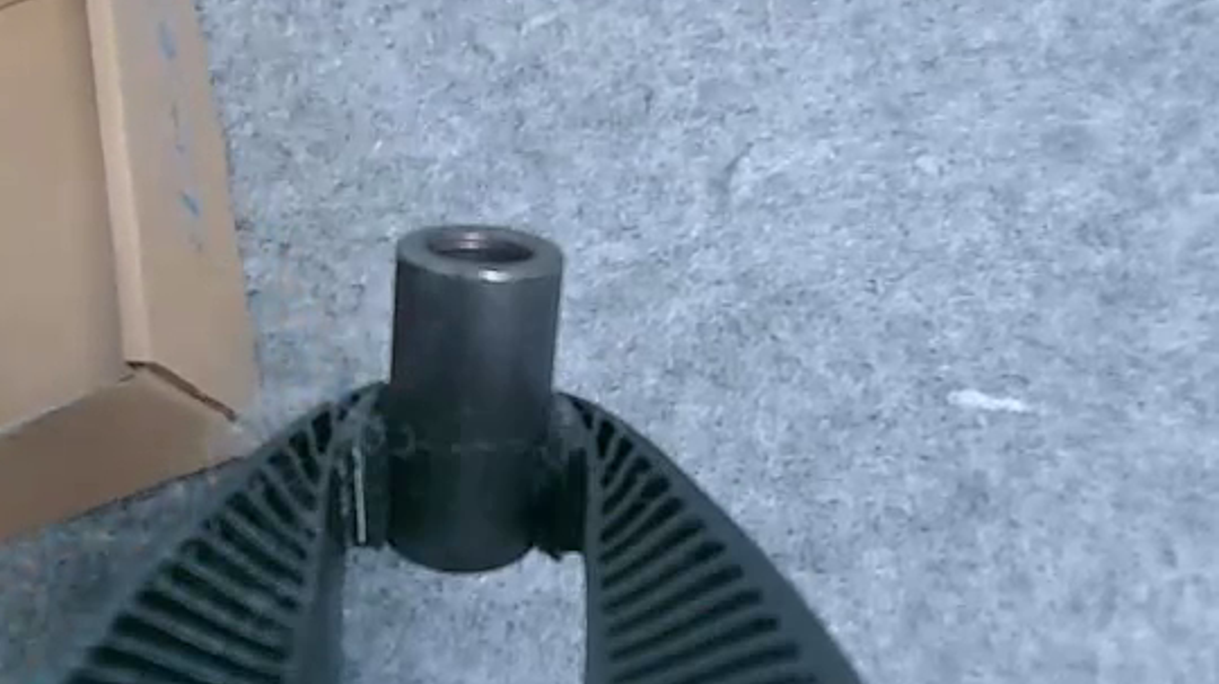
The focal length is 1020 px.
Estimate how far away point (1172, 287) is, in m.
0.192
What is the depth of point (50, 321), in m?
0.235
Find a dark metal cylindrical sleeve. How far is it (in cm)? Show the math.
Location: (479, 290)
Opposite edges: (456, 571), (479, 228)
Apparent size = sqrt((479 - 456)**2 + (571 - 228)**2) = 344 px
Physical size ~ 4.0 cm
Depth = focal length * physical size / apparent size = 1020 * 4.0 / 344 = 11.9 cm
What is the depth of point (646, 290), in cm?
21.1
